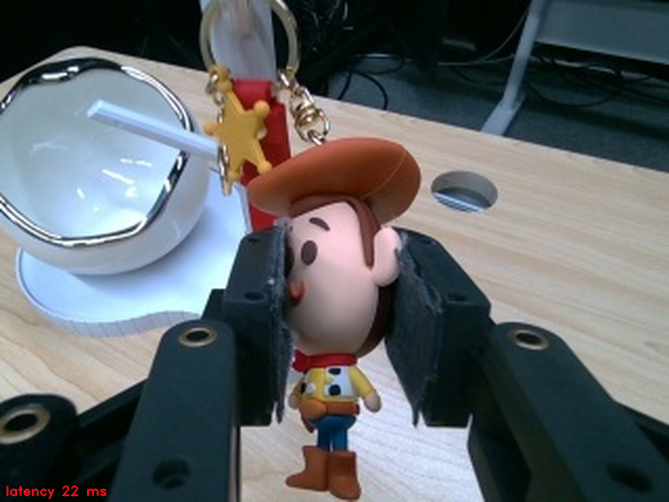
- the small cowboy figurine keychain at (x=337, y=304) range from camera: 9.1 cm
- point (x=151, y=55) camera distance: 140.6 cm
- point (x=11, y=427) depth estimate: 5.5 cm
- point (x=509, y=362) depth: 6.7 cm
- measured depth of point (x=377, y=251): 9.6 cm
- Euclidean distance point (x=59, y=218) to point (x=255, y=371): 27.1 cm
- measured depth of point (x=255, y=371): 7.8 cm
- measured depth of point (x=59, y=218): 28.6 cm
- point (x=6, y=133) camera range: 25.8 cm
